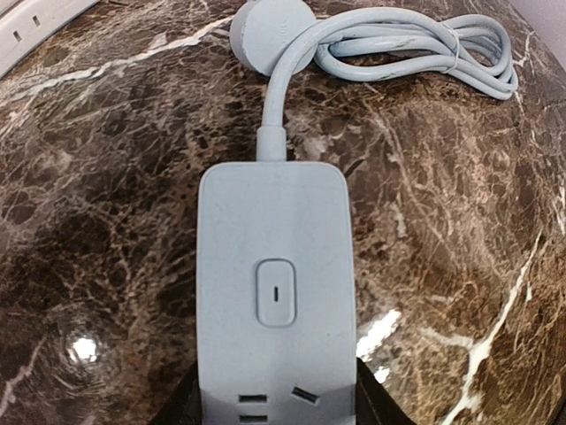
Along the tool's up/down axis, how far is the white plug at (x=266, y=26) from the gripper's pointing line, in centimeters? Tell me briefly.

A correction of 11.2 cm up.

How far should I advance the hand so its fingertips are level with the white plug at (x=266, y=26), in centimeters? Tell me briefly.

Roughly 6.3 cm ahead of the tips.

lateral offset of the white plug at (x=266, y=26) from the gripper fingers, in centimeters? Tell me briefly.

For the white plug at (x=266, y=26): 0.6 cm left.

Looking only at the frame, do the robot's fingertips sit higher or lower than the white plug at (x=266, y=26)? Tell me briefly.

The robot's fingertips are lower in the frame.

